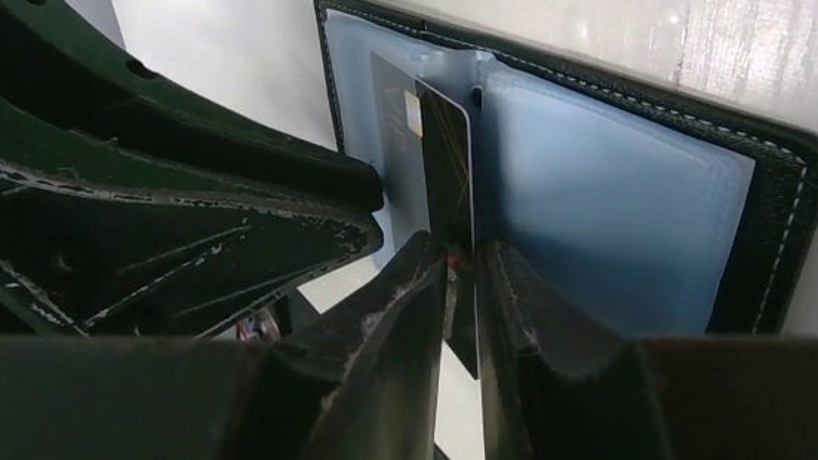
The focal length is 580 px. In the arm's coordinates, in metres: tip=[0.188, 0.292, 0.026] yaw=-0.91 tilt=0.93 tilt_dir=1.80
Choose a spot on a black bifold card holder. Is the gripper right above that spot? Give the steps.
Black bifold card holder: pixel (663, 205)
Going straight down, the gripper lands at: (466, 240)
Error right in the image ≈ 0.047 m
Error up in the image ≈ 0.031 m
Image right, in the arm's axes = (cos(yaw), sin(yaw)) = (cos(-0.91), sin(-0.91)) = (0.614, -0.790)
Image up, in the arm's axes = (-sin(yaw), cos(yaw)) = (0.790, 0.614)
Move = error right × image right + error up × image up = 0.047 × (0.614, -0.790) + 0.031 × (0.790, 0.614) = (0.053, -0.018) m
Target = tip + move = (0.188, 0.292) + (0.053, -0.018) = (0.241, 0.274) m
Distance to move = √(0.053² + (-0.018)²) = 0.056 m
Lined up (within 0.02 m)? 0.056 ≥ 0.02, so no
